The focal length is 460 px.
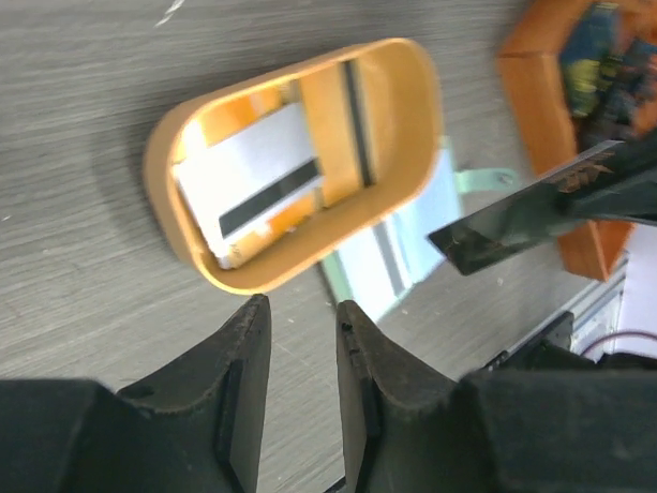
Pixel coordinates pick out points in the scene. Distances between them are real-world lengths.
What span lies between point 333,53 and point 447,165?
15.6cm

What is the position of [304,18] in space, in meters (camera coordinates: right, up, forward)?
(-0.014, 0.133, 0.269)

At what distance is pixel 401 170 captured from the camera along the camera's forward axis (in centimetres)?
32.6

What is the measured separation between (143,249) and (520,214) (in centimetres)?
18.7

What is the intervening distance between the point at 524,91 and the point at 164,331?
1.184ft

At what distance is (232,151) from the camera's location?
0.242 m

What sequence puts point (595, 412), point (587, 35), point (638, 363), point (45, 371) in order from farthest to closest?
1. point (638, 363)
2. point (587, 35)
3. point (45, 371)
4. point (595, 412)

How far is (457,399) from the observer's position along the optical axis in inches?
1.52

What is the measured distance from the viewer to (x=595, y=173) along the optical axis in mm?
201

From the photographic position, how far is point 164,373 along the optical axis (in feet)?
0.263

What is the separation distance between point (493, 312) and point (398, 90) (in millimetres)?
299

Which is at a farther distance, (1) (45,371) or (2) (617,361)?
(2) (617,361)

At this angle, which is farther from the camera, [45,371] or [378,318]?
[378,318]

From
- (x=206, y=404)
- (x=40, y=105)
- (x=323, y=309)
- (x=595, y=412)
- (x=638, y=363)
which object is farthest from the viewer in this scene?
(x=638, y=363)

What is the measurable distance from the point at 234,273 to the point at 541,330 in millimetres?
502

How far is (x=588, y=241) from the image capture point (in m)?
0.540

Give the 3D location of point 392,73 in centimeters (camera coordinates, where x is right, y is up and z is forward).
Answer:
(4.2, 11.3, 30.5)

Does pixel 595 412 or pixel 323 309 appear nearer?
pixel 595 412

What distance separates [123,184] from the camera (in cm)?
22.5

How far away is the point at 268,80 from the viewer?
0.221 m

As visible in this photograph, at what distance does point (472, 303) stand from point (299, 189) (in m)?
0.277

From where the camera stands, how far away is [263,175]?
0.846 feet

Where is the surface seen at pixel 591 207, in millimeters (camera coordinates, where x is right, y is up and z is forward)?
(112, 17, 202)
